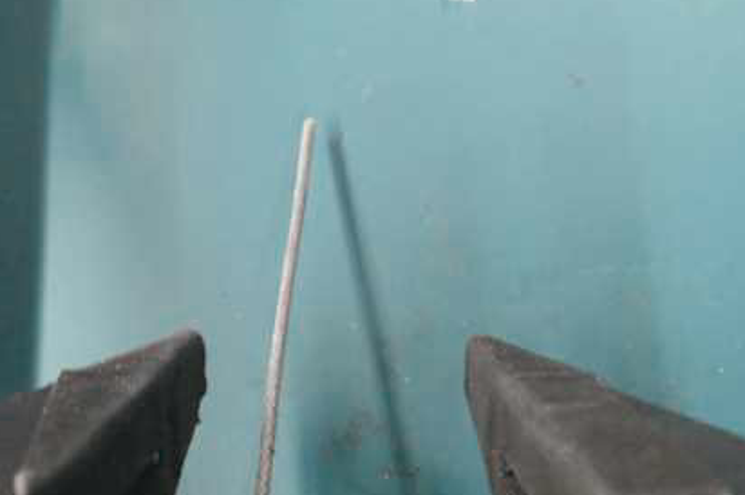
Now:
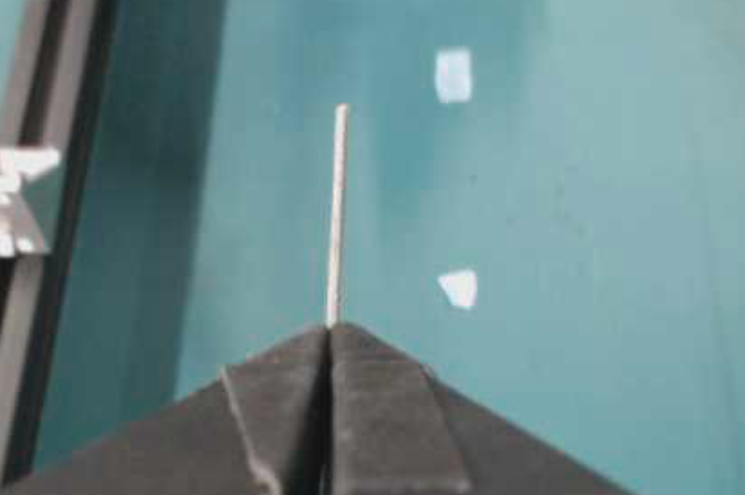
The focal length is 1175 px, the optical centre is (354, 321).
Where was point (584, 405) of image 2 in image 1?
[654, 135]
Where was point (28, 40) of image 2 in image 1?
out of view
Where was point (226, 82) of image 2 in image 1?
out of view
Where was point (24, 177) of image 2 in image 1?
out of view
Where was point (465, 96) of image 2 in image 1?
out of view
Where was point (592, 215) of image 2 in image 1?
out of view
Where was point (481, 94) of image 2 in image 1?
out of view
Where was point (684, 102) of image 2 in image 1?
out of view
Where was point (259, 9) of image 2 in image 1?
out of view
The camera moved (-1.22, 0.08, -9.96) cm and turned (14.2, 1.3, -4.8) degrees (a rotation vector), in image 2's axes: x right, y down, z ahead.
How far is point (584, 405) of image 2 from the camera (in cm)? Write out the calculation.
In image 1: (654, 135)
Lens distortion: small
Corrected for the turn = (654, 135) rotated by (-14.2, -1.3, 4.8) degrees = (626, 452)
Parallax in y = 452 - 405 = 47 px
Pixels from centre = 452 - 321 = 131 px
Depth = (focal length * move down - pixels from centre * move ahead) / parallax = (1175 * 0.08 - 131 * (-9.96)) / 47 = (94 - (-1304.76)) / 47 = 1398.76 / 47 = 29.8 cm
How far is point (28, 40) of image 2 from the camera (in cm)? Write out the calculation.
In image 1: out of view, so can't triangulate
Depth by eye: about 31.3 cm
